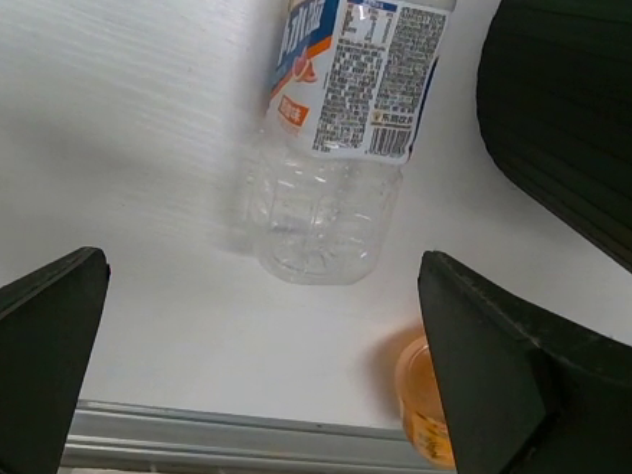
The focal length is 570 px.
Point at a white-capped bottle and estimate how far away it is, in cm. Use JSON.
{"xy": [372, 2], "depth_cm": 22.3}
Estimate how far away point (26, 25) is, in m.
0.248
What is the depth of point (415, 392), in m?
0.357
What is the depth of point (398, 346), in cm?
40.1
